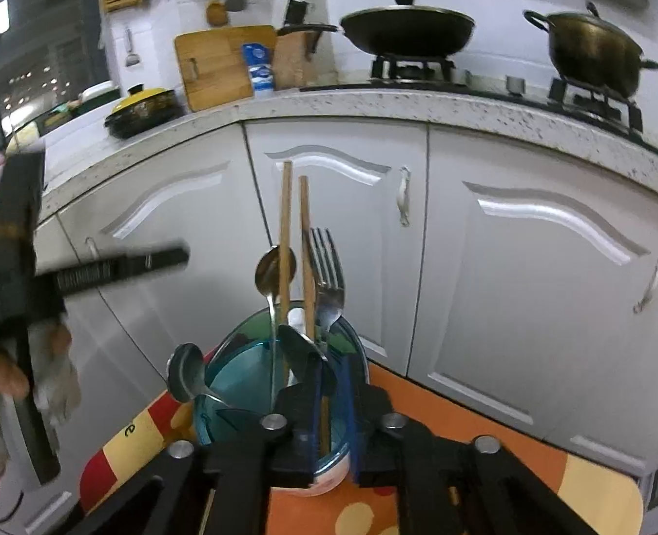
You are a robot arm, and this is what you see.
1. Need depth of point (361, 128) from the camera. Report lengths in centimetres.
around 47.3 cm
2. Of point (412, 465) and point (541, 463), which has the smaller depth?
point (412, 465)
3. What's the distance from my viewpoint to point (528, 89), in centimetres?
around 62.1 cm
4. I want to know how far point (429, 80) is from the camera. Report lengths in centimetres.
around 58.7 cm
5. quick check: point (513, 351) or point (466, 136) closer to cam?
point (466, 136)
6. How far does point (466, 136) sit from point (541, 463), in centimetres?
around 41.8 cm
